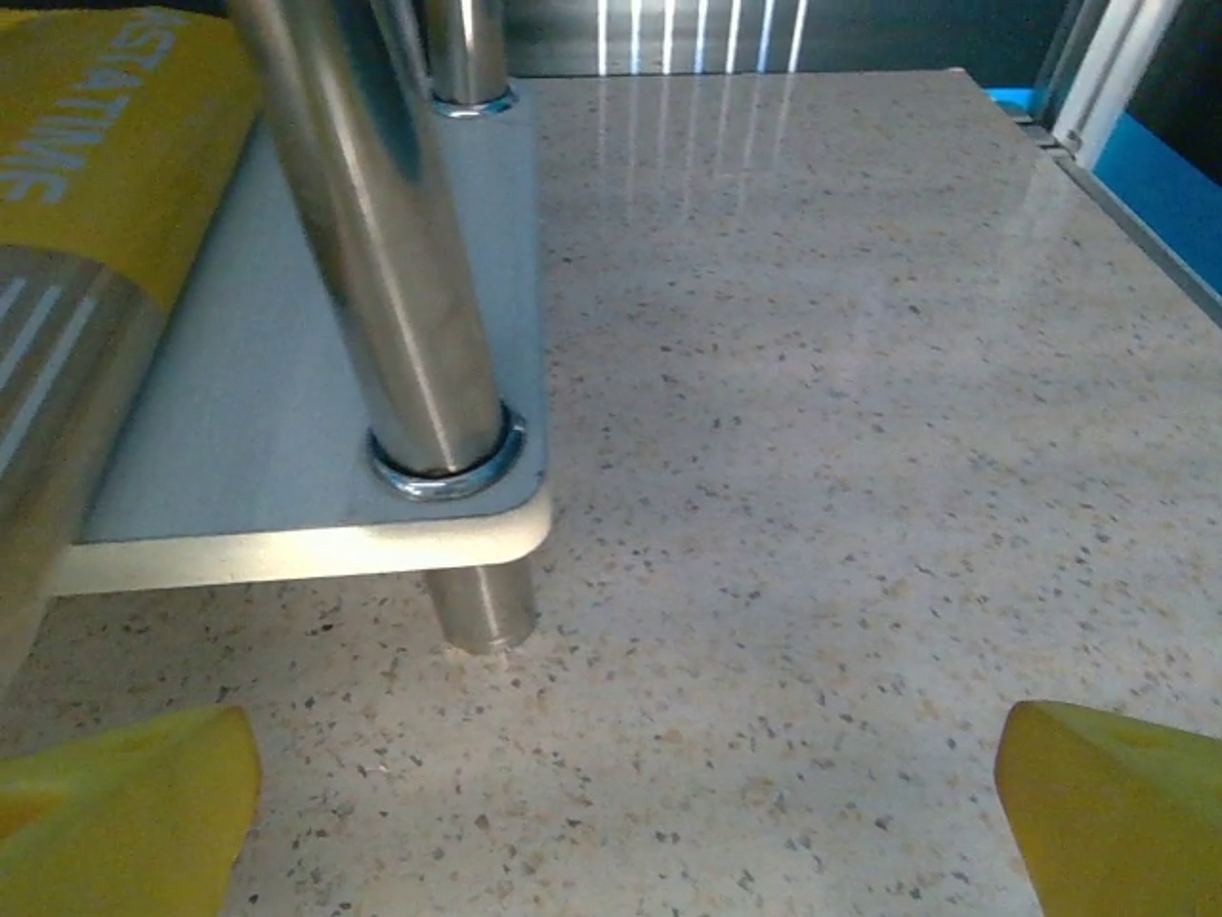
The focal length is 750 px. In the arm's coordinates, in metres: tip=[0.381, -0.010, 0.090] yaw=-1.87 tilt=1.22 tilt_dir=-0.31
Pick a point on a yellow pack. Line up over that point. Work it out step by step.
Yellow pack: pixel (128, 104)
Where the gripper would land: (615, 908)
Error right in the image ≈ -0.124 m
Error up in the image ≈ 0.155 m
Image right, in the arm's axes = (cos(yaw), sin(yaw)) = (cos(-1.87), sin(-1.87)) = (-0.295, -0.956)
Image up, in the arm's axes = (-sin(yaw), cos(yaw)) = (0.956, -0.295)
Move = error right × image right + error up × image up = -0.124 × (-0.295, -0.956) + 0.155 × (0.956, -0.295) = (0.185, 0.073) m
Target = tip + move = (0.381, -0.010) + (0.185, 0.073) = (0.566, 0.063) m
Length of the move = √(0.185² + 0.073²) = 0.199 m
Lined up before moving (within 0.02 m)? 0.199 ≥ 0.02, so no
